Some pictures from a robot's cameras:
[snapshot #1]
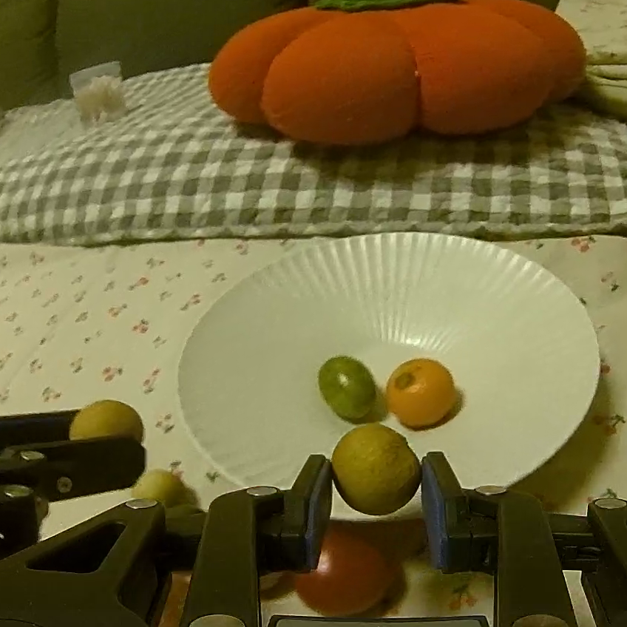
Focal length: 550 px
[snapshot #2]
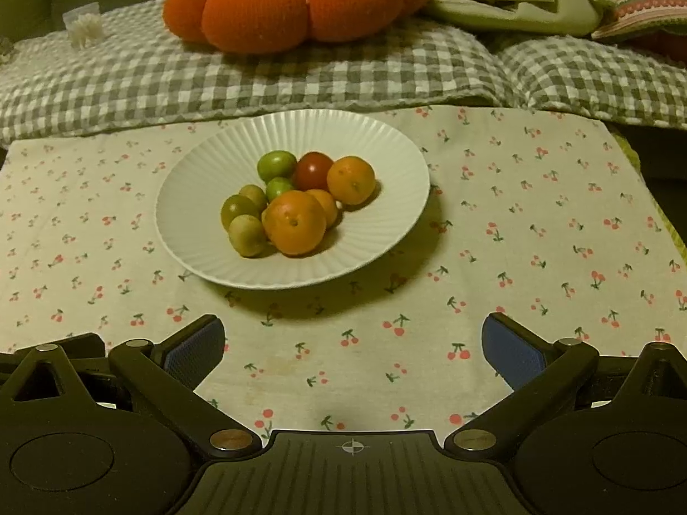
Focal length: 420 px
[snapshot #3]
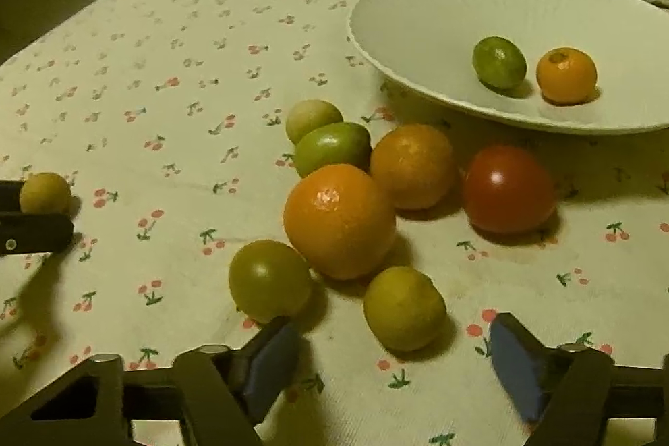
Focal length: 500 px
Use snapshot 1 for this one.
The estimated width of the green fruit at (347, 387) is 34 millimetres.
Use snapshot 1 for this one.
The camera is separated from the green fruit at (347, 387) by 269 millimetres.
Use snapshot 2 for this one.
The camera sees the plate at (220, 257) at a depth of 270 millimetres.
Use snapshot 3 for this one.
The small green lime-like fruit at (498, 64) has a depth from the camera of 258 millimetres.
